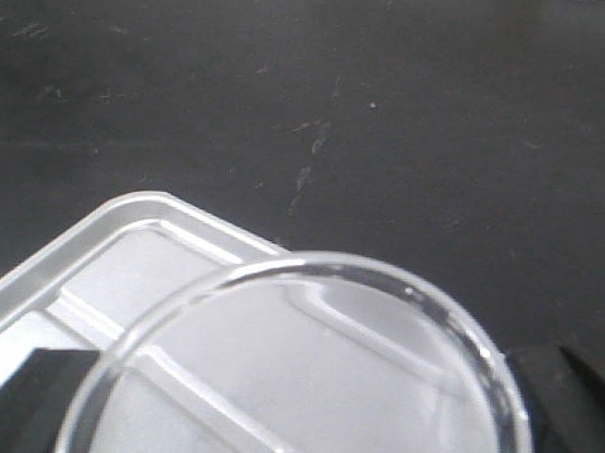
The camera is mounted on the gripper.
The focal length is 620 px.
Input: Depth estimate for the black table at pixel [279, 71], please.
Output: About 11.8 inches
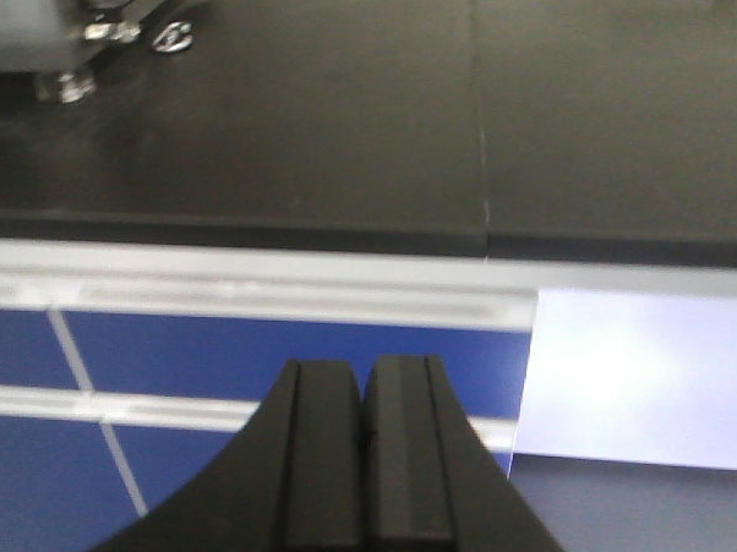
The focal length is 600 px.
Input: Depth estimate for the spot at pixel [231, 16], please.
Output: About 30.8 inches
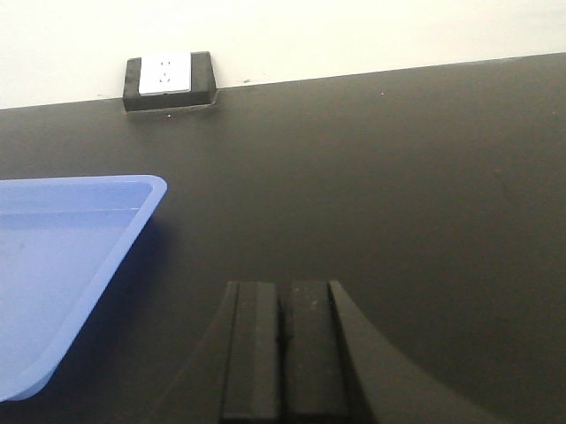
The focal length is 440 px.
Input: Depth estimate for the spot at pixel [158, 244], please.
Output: About 15.4 inches
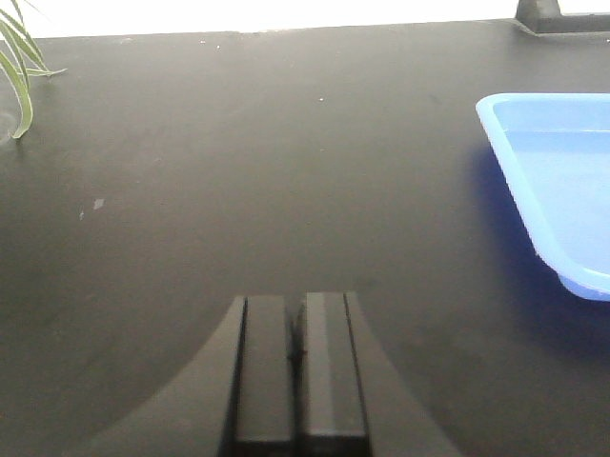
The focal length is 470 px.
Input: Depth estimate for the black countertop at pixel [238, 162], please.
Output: About 17.1 inches
